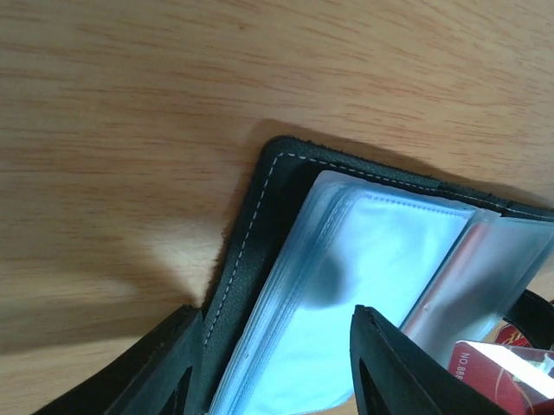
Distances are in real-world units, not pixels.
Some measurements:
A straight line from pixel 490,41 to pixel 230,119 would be 0.073 m long.
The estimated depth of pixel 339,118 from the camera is 0.083 m.
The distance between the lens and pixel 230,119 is 0.072 m.
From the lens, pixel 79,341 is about 0.086 m away.
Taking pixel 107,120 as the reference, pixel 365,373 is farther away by 0.024 m.
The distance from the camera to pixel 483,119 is 0.103 m.
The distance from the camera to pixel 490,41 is 0.089 m.
